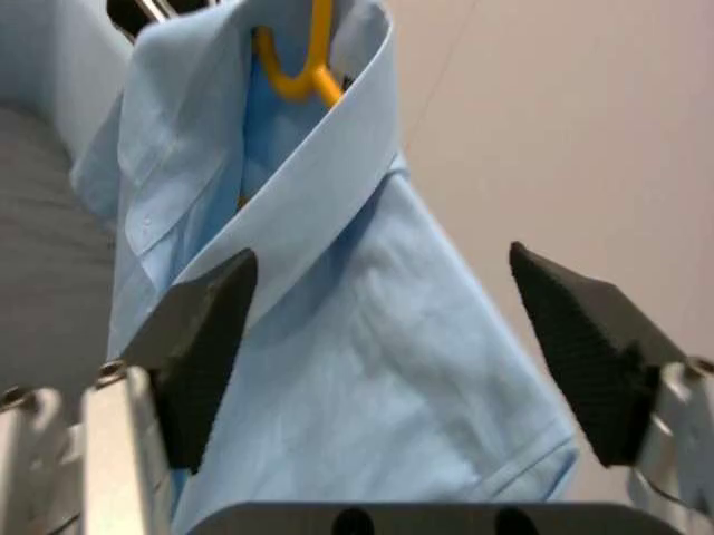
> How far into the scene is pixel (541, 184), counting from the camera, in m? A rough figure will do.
About 0.61 m.
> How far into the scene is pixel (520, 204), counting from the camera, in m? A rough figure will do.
About 0.63 m.
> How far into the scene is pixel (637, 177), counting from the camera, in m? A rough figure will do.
About 0.55 m.
